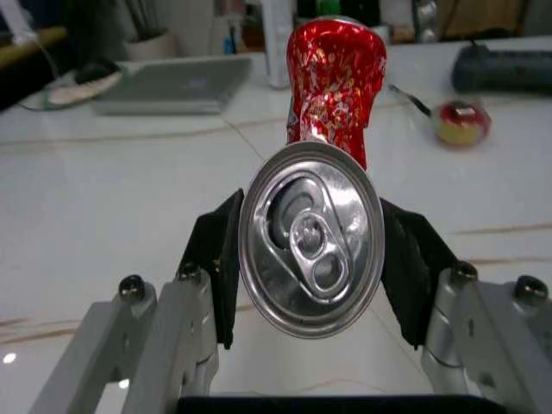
Of the point at (297, 176) and the point at (222, 316), which lies nearer to the camera? Answer in JSON.
Answer:
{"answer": "point at (222, 316)"}
What margin of depth does the point at (79, 310) have over the crushed red can near (324, 185) in mm? Answer in JSON.
Answer:
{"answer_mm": 168}
For the log: distance between the point at (350, 375) and the crushed red can near (324, 185) in mm? Answer in JSON.
Answer:
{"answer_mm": 143}
Compared with the point at (114, 214), is the point at (31, 338) closer to the camera? Answer in JSON.
Answer:
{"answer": true}
Camera-to-point at (353, 270) range in mm? Answer in JSON.
Answer:
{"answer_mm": 110}
